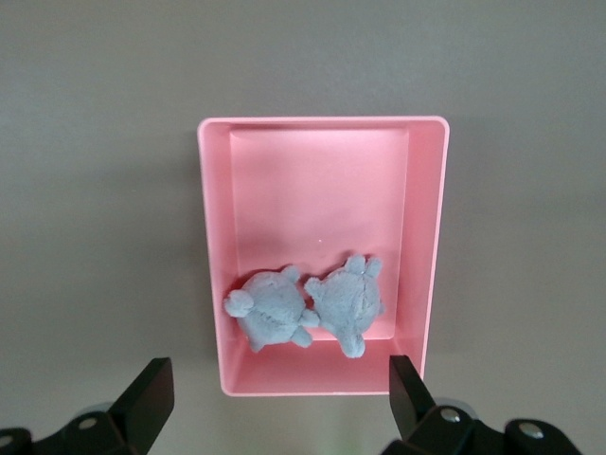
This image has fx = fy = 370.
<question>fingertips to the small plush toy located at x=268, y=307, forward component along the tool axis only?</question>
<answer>around 26.9 cm</answer>
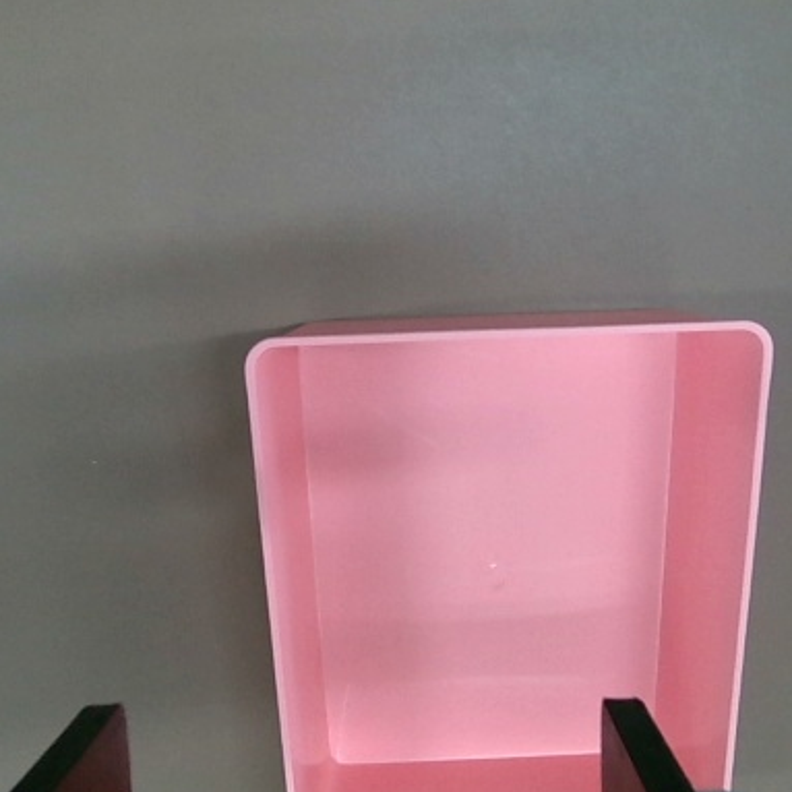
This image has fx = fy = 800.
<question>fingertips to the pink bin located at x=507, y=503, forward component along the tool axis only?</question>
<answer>around 32.2 cm</answer>
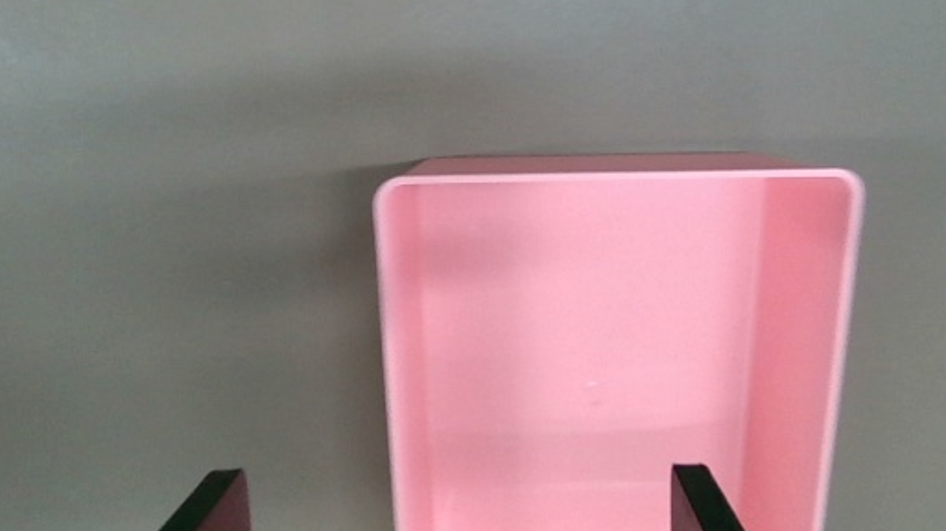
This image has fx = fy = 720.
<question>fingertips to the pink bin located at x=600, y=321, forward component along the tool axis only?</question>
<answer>around 30.4 cm</answer>
